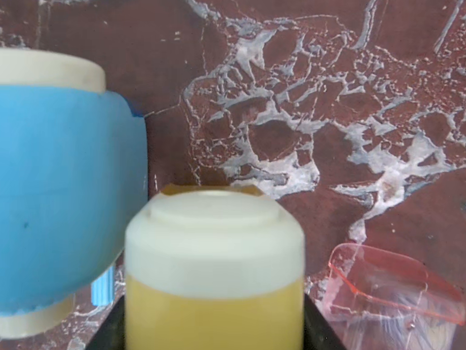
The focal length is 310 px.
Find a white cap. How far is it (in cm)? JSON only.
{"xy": [211, 244], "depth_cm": 6.9}
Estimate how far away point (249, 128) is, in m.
0.162
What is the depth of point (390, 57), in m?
0.163
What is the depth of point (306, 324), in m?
0.079
